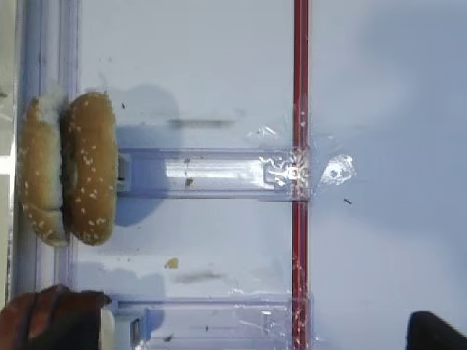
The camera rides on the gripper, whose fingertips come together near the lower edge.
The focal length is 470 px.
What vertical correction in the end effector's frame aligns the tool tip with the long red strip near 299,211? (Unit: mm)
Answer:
down: 46 mm
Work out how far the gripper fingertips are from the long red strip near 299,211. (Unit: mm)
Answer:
222 mm
